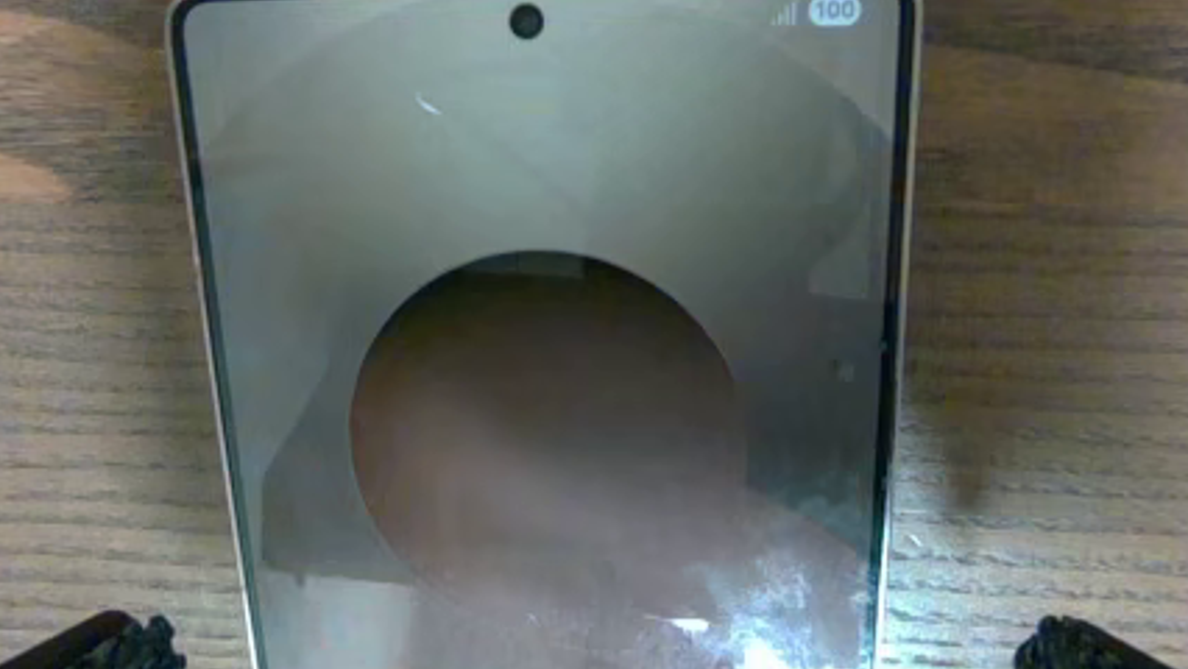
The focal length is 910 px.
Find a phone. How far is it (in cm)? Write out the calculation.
Position in the image: (547, 171)
Edges: (218, 404), (895, 401)
Span in pixels = √((895 - 218)² + (404 - 401)²) = 677 px
Real span ≈ 8.4 cm
Depth = focal length · real span / span in pixels = 910 · 8.4 / 677 = 11.3 cm
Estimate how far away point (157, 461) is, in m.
0.12
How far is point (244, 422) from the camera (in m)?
0.11
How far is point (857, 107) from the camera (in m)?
0.10
